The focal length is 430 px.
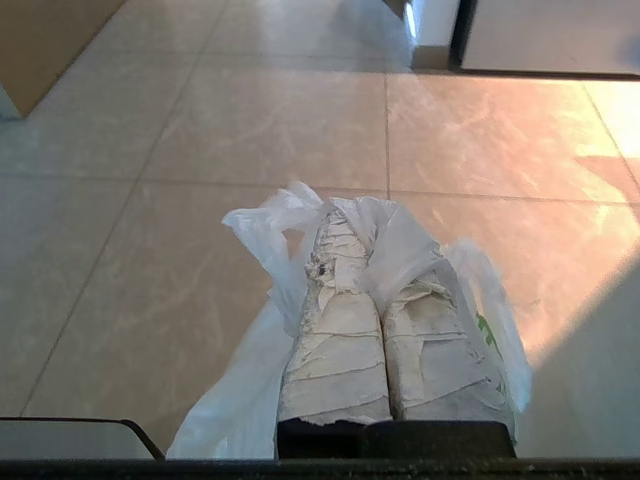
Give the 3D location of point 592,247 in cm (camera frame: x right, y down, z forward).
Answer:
(59.9, 1.5, 93.0)

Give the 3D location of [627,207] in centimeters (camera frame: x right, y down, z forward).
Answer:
(73.2, -7.7, 100.5)

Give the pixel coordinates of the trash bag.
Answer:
(395, 247)

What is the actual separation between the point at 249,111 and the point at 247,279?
23.20 inches

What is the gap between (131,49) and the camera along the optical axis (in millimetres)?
1495

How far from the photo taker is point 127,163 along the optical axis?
112.1cm

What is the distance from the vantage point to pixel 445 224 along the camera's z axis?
3.204 feet

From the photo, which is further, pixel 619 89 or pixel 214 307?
pixel 619 89

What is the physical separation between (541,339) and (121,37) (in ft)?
5.356

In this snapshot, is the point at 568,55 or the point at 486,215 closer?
the point at 486,215

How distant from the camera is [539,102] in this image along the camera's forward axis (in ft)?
4.189

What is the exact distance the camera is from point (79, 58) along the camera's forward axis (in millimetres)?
1458

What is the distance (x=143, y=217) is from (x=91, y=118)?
1.489 ft

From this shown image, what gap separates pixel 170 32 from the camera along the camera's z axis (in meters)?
1.571

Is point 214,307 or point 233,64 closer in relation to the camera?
point 214,307

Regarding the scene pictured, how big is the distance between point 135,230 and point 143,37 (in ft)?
3.053

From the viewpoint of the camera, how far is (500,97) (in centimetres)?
129.3

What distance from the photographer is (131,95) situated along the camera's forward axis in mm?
1317
